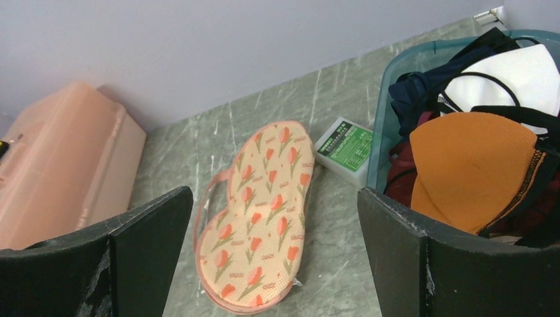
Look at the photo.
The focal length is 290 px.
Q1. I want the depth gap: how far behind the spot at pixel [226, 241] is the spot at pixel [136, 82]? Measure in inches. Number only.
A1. 7.9

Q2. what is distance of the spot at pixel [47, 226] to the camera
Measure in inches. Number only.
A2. 18.5

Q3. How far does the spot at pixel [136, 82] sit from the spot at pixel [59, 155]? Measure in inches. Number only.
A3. 9.4

